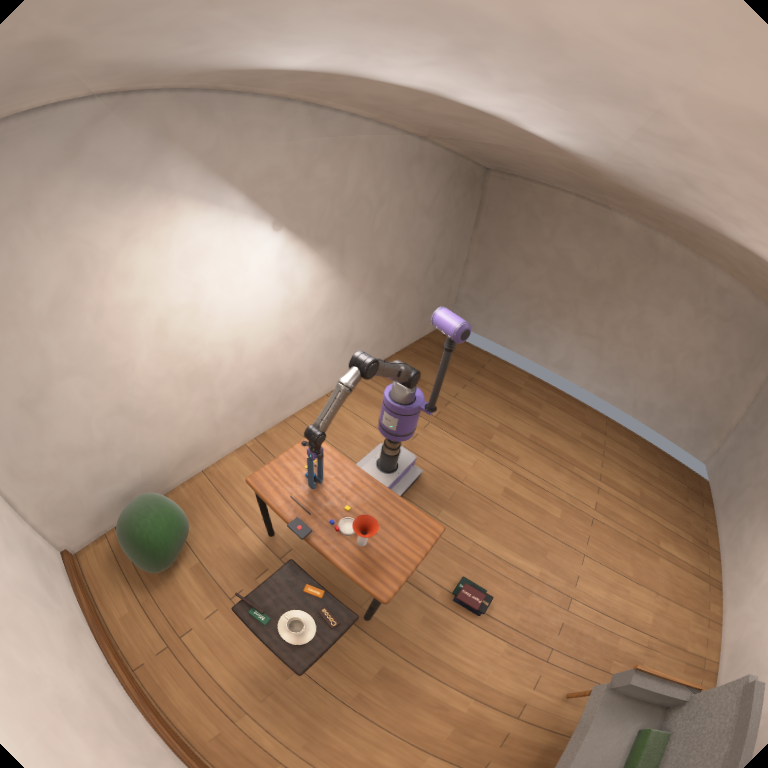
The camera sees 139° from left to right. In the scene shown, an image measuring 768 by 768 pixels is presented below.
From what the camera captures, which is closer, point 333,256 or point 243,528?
point 243,528

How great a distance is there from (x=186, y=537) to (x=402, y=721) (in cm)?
199.3

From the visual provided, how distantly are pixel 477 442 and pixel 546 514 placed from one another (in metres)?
1.132

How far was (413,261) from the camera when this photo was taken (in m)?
3.880

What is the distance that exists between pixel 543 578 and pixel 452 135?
4096 millimetres

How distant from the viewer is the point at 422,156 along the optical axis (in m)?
2.904

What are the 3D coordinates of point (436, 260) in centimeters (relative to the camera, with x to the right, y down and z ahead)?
(77.0, -181.1, 436.8)

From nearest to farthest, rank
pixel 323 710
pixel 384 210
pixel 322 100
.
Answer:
pixel 323 710
pixel 322 100
pixel 384 210

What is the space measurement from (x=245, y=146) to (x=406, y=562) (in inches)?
105.19

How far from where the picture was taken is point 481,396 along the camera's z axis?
416.1 centimetres

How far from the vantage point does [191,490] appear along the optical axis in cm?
236.7

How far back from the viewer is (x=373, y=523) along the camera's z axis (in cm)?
147.2

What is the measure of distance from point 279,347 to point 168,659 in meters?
2.742

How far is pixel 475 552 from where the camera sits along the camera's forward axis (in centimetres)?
235.3

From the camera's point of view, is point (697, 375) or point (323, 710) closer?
point (323, 710)

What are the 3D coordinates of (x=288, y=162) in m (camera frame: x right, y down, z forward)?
(-0.688, -1.596, 1.826)

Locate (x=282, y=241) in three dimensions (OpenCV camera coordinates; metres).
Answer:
(-0.784, -1.100, 2.194)

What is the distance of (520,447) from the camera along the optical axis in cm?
346.2

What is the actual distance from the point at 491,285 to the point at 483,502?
382.6cm

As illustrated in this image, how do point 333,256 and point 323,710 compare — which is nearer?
point 323,710

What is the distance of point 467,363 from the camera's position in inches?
189.06

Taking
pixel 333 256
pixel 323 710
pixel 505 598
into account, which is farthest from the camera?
pixel 333 256

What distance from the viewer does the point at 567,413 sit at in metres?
4.151
